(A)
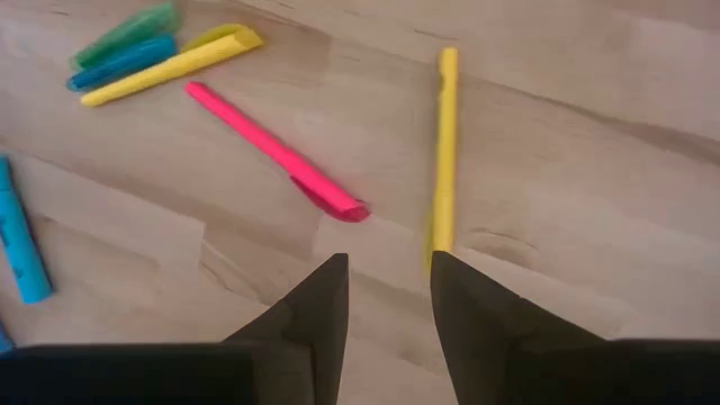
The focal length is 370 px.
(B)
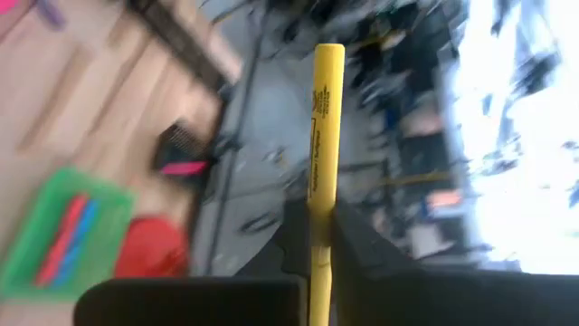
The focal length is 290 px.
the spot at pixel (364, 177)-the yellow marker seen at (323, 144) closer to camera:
The yellow marker seen at (323, 144)
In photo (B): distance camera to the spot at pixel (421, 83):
4.491 m
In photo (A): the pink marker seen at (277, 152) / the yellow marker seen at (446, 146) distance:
0.100 m
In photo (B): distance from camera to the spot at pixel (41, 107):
0.405 m
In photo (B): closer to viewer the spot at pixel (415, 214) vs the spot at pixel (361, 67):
The spot at pixel (415, 214)
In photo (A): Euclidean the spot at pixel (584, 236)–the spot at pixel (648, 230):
0.031 m
